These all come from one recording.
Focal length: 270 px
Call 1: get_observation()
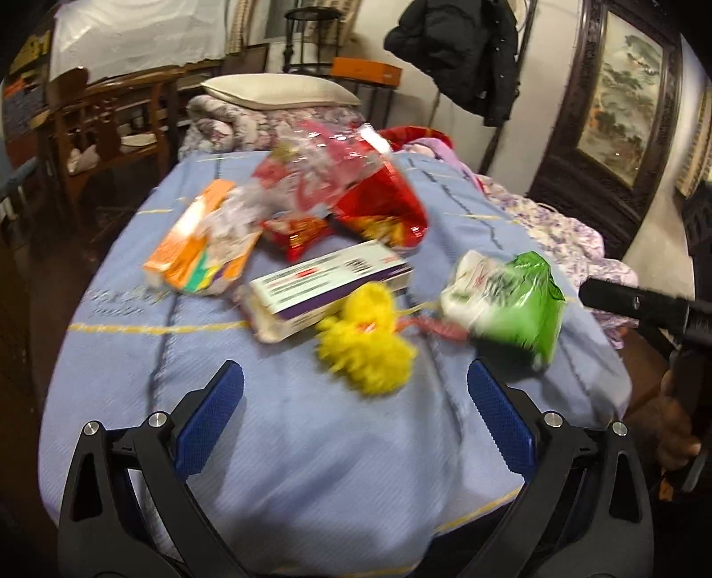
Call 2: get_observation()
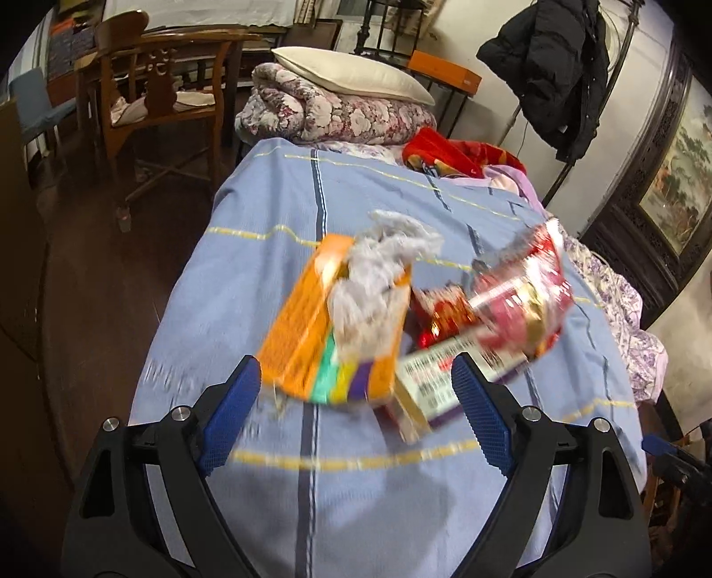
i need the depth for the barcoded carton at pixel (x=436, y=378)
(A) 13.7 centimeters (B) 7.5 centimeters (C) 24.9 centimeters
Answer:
(A) 13.7 centimeters
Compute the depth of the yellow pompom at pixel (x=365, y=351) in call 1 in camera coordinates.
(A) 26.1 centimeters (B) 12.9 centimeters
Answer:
(B) 12.9 centimeters
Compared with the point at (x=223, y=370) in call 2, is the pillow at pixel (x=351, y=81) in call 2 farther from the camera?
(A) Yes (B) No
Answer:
(A) Yes
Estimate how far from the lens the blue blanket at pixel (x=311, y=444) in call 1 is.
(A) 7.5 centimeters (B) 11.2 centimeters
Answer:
(B) 11.2 centimeters
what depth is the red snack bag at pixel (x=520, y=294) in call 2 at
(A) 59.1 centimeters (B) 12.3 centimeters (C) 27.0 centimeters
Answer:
(B) 12.3 centimeters
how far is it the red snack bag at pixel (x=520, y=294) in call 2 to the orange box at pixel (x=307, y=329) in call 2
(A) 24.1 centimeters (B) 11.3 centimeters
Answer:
(B) 11.3 centimeters
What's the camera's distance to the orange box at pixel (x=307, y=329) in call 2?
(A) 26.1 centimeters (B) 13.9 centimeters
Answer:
(B) 13.9 centimeters
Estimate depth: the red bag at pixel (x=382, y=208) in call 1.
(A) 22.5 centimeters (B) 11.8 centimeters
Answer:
(A) 22.5 centimeters
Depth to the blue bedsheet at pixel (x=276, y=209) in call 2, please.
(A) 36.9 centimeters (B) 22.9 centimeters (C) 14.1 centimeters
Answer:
(B) 22.9 centimeters
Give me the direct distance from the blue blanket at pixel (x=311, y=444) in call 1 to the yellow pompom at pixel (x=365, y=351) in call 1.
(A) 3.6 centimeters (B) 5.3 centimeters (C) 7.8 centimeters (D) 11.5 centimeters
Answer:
(B) 5.3 centimeters
